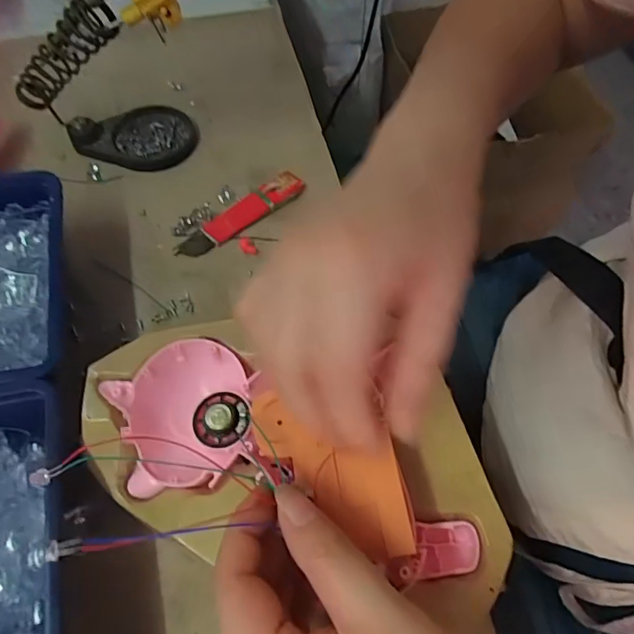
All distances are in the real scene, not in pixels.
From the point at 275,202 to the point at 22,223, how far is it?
163 millimetres

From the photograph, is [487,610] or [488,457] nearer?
[487,610]

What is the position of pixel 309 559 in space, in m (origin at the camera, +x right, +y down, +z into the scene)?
(-0.003, 0.081, 0.160)

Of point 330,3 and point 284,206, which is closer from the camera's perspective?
point 284,206

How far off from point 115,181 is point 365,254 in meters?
0.287

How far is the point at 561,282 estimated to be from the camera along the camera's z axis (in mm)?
314

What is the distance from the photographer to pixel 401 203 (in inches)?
6.59

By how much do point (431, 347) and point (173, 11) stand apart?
0.280m

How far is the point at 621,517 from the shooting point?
248 millimetres

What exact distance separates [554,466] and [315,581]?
18.3cm

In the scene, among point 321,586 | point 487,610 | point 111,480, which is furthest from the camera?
point 111,480

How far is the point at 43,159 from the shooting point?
0.379 metres

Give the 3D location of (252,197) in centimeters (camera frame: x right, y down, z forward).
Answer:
(-4.8, -8.9, 35.7)

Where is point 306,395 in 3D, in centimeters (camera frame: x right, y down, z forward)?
(-0.3, 2.6, 15.7)

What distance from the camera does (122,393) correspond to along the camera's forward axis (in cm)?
23.8

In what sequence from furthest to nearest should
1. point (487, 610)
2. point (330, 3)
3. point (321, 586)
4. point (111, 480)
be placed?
point (330, 3) > point (111, 480) > point (487, 610) > point (321, 586)

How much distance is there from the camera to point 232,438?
0.236 meters

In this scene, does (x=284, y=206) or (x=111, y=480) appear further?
(x=284, y=206)

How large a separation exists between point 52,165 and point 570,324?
1.300 feet

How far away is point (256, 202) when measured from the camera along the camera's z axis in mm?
354

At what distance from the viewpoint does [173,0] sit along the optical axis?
0.984 feet

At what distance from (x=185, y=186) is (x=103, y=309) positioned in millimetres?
116

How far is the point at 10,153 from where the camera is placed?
37.8cm
